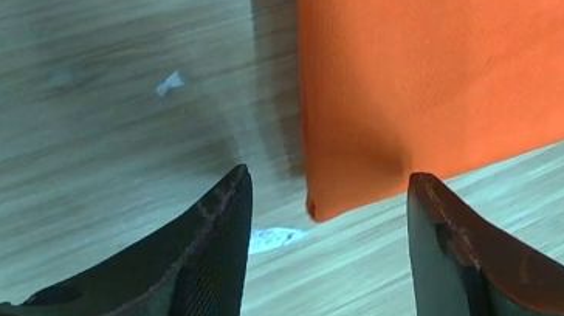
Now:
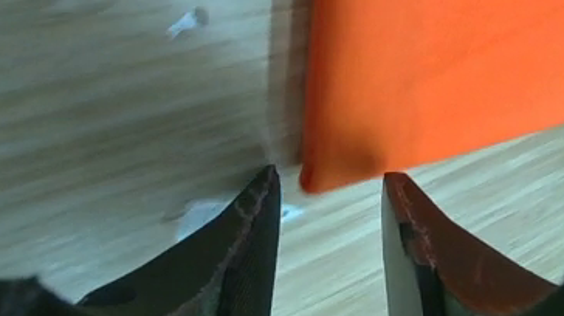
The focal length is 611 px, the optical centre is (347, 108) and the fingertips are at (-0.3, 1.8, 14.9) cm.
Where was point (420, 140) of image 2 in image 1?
[436, 153]
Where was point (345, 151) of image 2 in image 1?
[352, 169]
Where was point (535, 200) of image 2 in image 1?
out of view
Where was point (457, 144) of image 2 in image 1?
[476, 157]
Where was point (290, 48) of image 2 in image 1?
[281, 92]
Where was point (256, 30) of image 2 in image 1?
[243, 80]
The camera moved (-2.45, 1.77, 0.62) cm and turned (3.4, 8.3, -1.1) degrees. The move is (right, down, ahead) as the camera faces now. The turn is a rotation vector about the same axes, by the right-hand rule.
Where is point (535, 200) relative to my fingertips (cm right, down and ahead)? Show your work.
Same point in image 1: out of view, so can't triangulate
Estimated depth ≈ 24.0 cm
Right of the camera = (x - centre x) × depth / focal length = (535 - 347) × 24.0 / 611 = 7.4 cm
Down from the camera = (y - centre y) × depth / focal length = (200 - 108) × 24.0 / 611 = 3.6 cm
From the fingertips = (right, down, depth) - fingertips = (7.4, 3.6, 24.0) - (-0.3, 1.8, 14.9) = (7.7, 1.8, 9.1) cm
Between the fingers? no
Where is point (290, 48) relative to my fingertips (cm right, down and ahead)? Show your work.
Same point in image 1: (281, 92)
Lens distortion: small
Corrected for the turn = (281, 92) rotated by (-3.4, -8.3, 1.1) degrees = (189, 126)
Shift in x = 189 - 290 = -101 px
Pixels from centre = 189 - 347 = -158 px
Depth = (focal length × move right - pixels from centre × move ahead) / shift = (611 × (-2.45) - (-158) × 0.62) / (-101) = (-1496.95 - (-97.96)) / (-101) = -1398.99 / (-101) = 13.9 cm
Right of the camera = (x - centre x) × depth / focal length = (290 - 347) × 13.9 / 611 = -1.3 cm
Down from the camera = (y - centre y) × depth / focal length = (48 - 108) × 13.9 / 611 = -1.4 cm
From the fingertips = (right, down, depth) - fingertips = (-1.3, -1.4, 13.9) - (-0.3, 1.8, 14.9) = (-1.0, -3.2, -1.0) cm
Between the fingers? no
